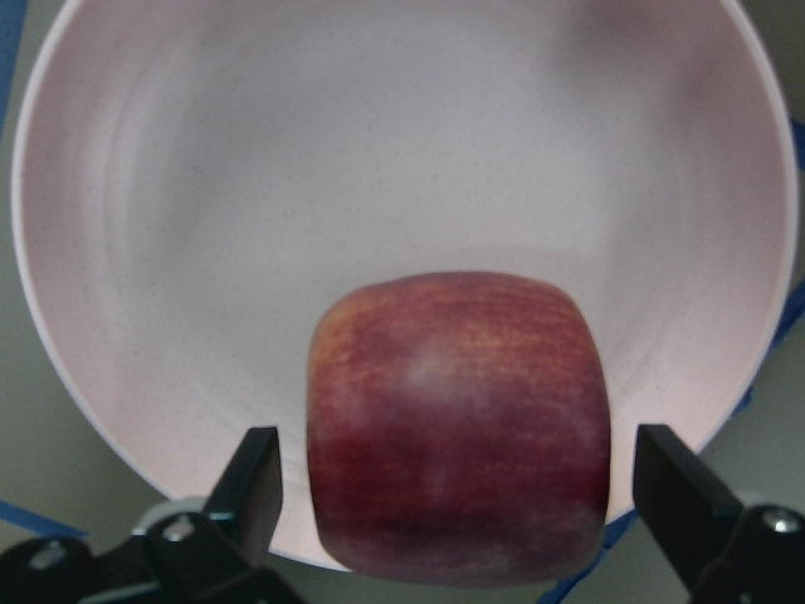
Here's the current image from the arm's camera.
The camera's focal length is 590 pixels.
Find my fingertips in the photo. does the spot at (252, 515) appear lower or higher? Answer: Lower
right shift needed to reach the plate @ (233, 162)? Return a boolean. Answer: False
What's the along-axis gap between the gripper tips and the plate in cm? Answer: 1.6 cm
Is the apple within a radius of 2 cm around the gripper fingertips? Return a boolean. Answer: False
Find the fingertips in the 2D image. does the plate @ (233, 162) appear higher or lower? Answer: Higher
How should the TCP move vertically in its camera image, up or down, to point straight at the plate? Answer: Up
